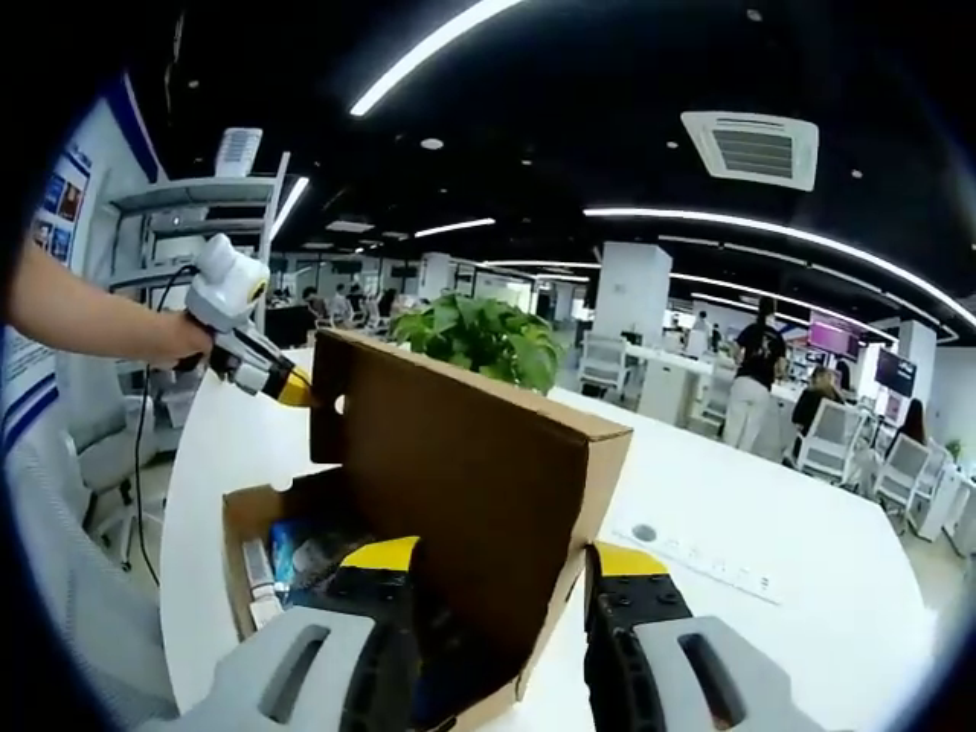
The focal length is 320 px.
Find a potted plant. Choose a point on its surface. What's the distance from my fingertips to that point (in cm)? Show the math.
Where the fingertips would meet: pixel (529, 523), depth ≈ 12.8 cm
Potted plant: pixel (485, 336), depth ≈ 61.7 cm
Ahead = object depth - fingertip depth = 61.7 - 12.8 = 48.9 cm
Right of the fingertips ≈ -4.3 cm
Down from the fingertips ≈ -16.3 cm
Total distance = √(ahead² + right² + down²) = √(48.9² + (-4.3)² + (-16.3)²) = 51.7 cm
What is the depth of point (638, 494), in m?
0.519
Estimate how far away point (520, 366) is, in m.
0.641
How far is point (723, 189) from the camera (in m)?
2.158
